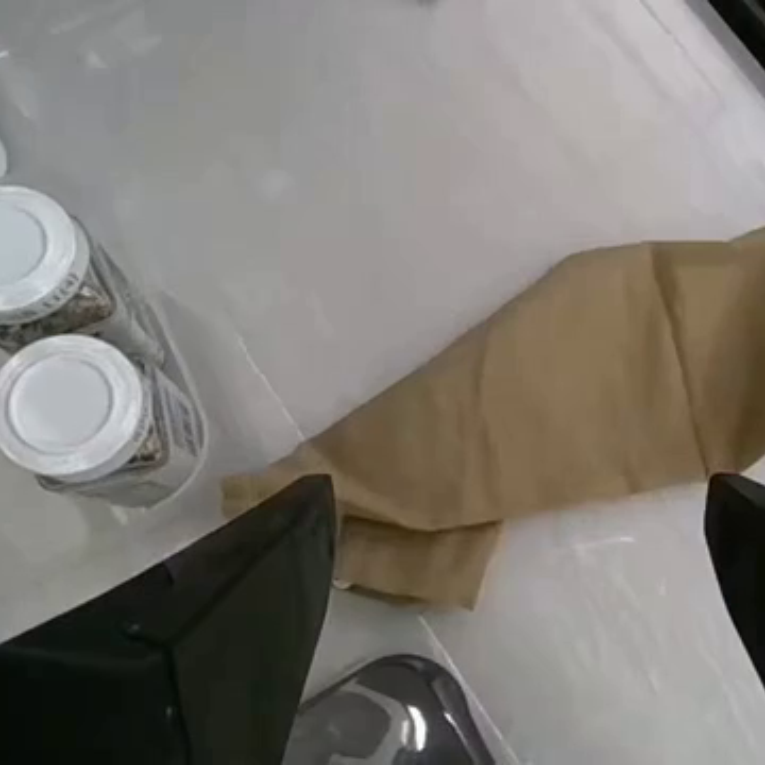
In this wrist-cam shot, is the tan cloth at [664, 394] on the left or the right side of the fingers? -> right
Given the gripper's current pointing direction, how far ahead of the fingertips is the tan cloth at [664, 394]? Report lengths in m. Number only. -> 0.226
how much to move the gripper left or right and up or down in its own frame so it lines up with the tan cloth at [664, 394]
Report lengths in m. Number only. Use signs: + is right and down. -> (0.091, 0.069)
